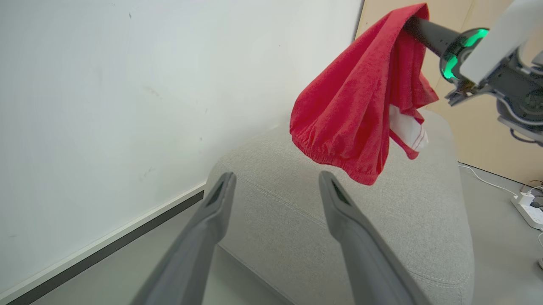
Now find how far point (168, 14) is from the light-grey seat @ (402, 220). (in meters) 0.680 m.
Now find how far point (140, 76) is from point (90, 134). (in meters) 0.174 m.
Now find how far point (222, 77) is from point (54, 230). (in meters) 0.611 m.
